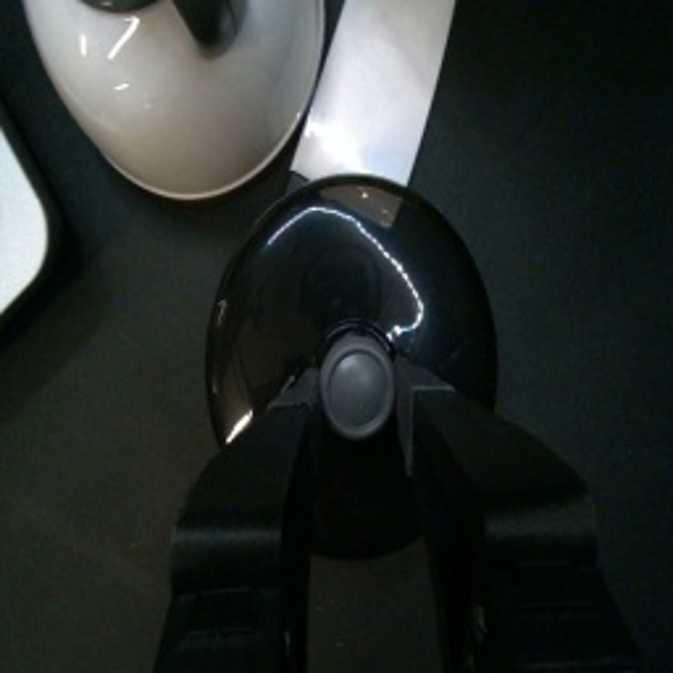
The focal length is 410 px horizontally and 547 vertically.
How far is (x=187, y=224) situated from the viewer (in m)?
0.18

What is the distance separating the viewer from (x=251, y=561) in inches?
2.79

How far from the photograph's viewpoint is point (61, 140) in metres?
0.18

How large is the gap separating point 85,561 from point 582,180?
0.850 feet

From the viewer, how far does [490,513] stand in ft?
0.24

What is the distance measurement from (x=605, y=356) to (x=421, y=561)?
0.356ft

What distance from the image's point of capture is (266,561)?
0.232 ft

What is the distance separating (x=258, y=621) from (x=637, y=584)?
0.650 ft

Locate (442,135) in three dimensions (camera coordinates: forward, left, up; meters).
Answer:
(0.185, -0.048, 0.068)

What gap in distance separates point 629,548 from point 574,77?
16.2cm

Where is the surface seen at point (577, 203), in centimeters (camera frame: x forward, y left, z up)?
(18.4, -10.9, 4.5)

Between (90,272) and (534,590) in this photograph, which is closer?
(534,590)

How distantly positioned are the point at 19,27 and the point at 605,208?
0.883ft

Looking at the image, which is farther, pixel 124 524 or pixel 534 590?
pixel 124 524

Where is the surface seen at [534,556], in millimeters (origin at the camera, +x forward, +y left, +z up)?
(71, -35, -28)

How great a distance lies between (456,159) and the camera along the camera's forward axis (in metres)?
0.18

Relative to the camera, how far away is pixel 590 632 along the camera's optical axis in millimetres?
65

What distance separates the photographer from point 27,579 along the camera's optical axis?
0.19 m

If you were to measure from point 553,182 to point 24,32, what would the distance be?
0.24m

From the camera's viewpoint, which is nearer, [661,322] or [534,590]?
[534,590]

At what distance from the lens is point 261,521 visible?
0.238ft
